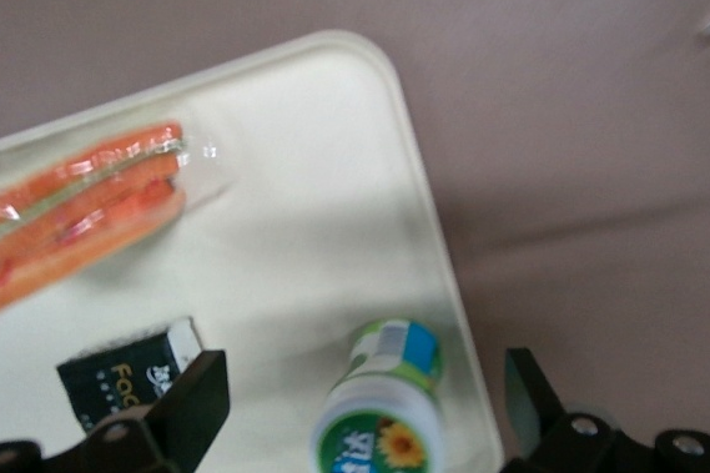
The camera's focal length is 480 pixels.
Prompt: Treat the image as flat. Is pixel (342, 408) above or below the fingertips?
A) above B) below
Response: B) below

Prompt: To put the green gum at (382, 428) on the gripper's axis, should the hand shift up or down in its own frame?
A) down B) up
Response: A) down

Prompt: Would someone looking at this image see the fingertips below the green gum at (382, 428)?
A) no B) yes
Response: A) no

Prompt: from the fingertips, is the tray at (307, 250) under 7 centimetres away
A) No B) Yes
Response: A) No

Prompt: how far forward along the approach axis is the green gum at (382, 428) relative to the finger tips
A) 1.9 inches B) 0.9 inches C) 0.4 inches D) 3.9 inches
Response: B) 0.9 inches

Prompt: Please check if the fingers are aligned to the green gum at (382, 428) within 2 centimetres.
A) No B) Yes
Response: A) No

